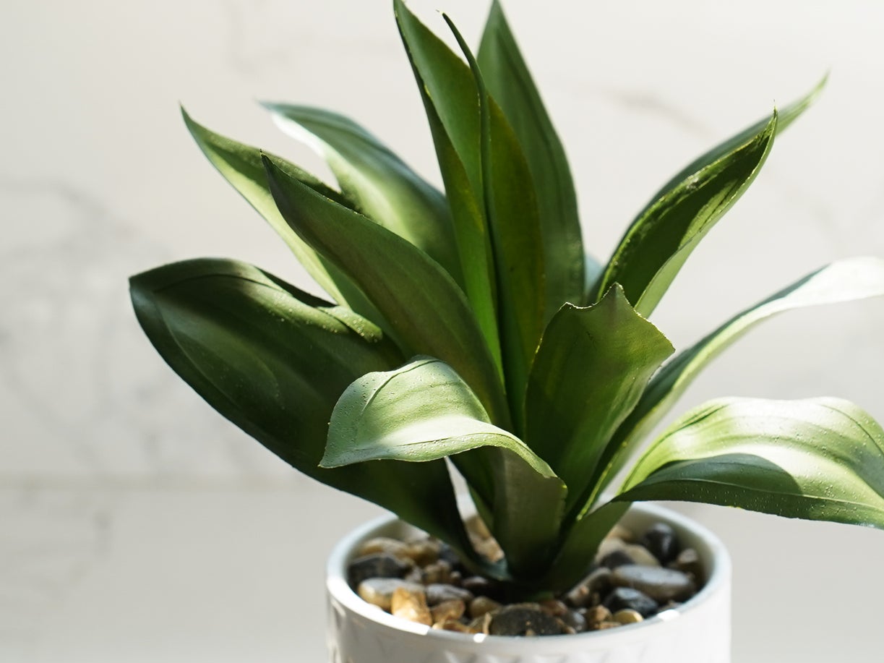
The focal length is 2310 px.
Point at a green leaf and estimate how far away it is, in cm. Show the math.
Pixel: (509, 238)
Edges: (444, 16), (519, 420)
Apparent span = √((519 - 444)² + (420 - 16)²) = 411 px
Actual span ≈ 11.4 cm
Distance = focal length · actual span / apparent span = 2310 · 11.4 / 411 = 64.1 cm
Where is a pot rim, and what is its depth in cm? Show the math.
Pixel: (534, 643)
Edges: (330, 596), (728, 578)
Apparent span = √((728 - 330)² + (596 - 578)²) = 398 px
Actual span ≈ 11.1 cm
Distance = focal length · actual span / apparent span = 2310 · 11.1 / 398 = 64.4 cm
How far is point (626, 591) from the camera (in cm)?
65.5
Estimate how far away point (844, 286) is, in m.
0.63
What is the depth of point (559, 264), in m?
0.66
